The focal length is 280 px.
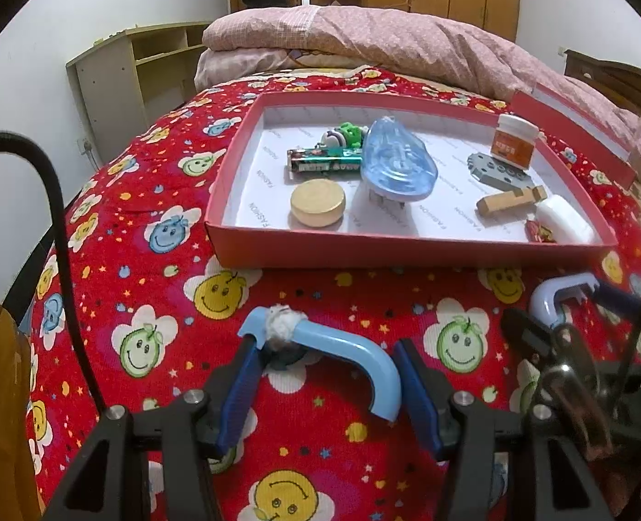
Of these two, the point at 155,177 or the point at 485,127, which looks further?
the point at 485,127

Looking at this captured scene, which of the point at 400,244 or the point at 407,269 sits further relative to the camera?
the point at 407,269

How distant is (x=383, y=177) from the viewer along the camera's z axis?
127 mm

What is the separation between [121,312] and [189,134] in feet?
0.662

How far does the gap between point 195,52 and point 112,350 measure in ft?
6.922

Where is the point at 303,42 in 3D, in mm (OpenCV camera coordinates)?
(-47, -552, 555)

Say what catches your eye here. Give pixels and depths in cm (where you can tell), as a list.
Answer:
- battery [324, 165]: 17.7 cm
- red shallow box [384, 255]: 12.6 cm
- folded pink quilt [384, 44]: 54.2 cm
- wooden disc [317, 204]: 15.0 cm
- blue clear case [398, 163]

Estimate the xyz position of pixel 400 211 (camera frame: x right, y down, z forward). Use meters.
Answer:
(0.049, -0.030, 0.166)

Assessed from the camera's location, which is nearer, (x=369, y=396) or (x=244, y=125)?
(x=369, y=396)

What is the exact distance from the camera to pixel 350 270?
0.471 feet

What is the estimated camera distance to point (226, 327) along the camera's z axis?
126 mm

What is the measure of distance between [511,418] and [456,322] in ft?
0.217

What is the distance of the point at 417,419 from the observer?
0.260 feet

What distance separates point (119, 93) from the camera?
827 millimetres

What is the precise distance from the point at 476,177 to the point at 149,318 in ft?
0.799

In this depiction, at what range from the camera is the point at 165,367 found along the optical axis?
113 millimetres

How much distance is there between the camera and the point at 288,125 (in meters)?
0.235

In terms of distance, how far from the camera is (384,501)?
0.081 meters
